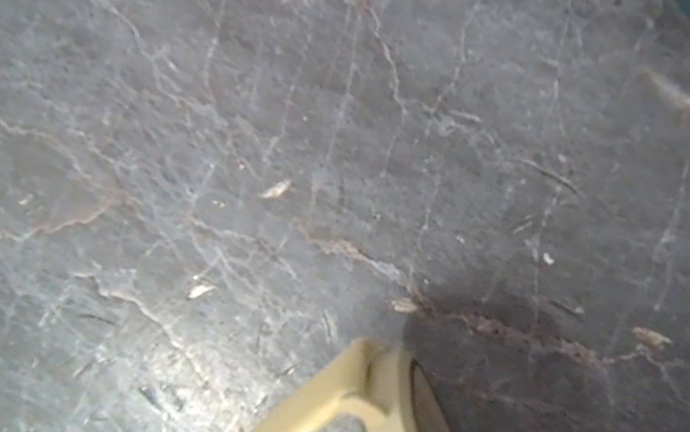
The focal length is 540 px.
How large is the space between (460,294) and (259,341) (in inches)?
1.64

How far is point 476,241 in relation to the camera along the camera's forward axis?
103 millimetres

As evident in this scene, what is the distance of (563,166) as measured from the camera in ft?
0.324

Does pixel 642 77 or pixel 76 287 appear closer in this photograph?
pixel 642 77

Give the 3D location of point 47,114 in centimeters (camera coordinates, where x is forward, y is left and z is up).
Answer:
(12.7, 5.9, 1.9)

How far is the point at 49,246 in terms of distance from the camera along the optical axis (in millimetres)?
127

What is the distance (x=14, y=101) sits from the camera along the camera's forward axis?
12.9 centimetres

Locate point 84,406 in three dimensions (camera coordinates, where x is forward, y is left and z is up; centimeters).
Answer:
(12.4, 5.3, -3.8)

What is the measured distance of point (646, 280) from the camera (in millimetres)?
94

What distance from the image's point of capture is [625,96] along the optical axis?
9.6 centimetres

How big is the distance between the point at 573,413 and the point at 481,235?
0.037 meters

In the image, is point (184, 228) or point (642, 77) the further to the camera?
point (184, 228)

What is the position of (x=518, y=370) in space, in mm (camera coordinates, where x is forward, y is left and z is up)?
(100, -34, -28)

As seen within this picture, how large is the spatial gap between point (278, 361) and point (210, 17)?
0.215 ft

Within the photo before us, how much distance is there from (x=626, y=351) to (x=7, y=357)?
0.419ft

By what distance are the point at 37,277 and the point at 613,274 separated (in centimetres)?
11.8

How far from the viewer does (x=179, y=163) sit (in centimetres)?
12.0

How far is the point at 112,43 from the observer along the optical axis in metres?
0.124

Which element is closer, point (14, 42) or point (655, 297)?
point (655, 297)

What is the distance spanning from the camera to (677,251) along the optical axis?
93 millimetres
